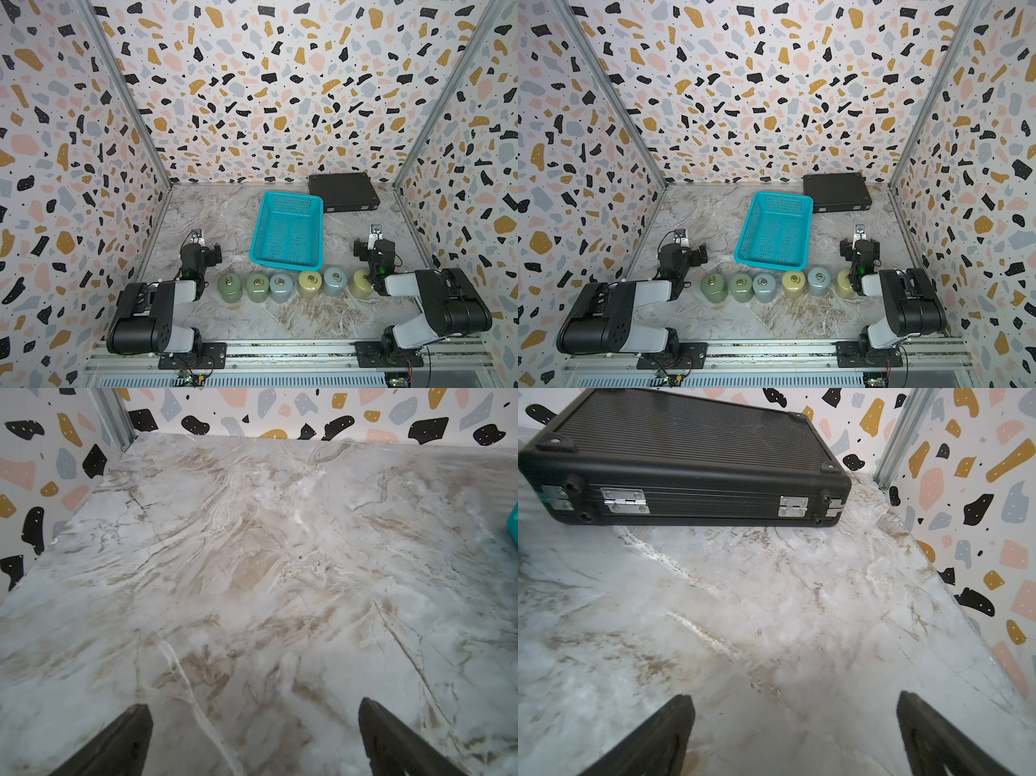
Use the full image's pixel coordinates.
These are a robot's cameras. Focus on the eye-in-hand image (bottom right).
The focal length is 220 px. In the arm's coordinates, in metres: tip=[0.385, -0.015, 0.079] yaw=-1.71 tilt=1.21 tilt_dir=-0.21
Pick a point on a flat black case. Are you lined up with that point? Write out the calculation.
Flat black case: pixel (692, 455)
Spot straight below the gripper: (780, 734)
Error right in the image ≈ -0.106 m
Error up in the image ≈ 0.202 m
Image right, in the arm's axes = (cos(yaw), sin(yaw)) = (cos(-1.71), sin(-1.71)) = (-0.139, -0.990)
Image up, in the arm's axes = (-sin(yaw), cos(yaw)) = (0.990, -0.139)
Move = error right × image right + error up × image up = -0.106 × (-0.139, -0.990) + 0.202 × (0.990, -0.139) = (0.215, 0.077) m
New position = tip + move = (0.385, -0.015) + (0.215, 0.077) = (0.600, 0.062) m
Length of the move = √(0.215² + 0.077²) = 0.228 m
Lined up (within 0.02 m)? 0.228 ≥ 0.02, so no
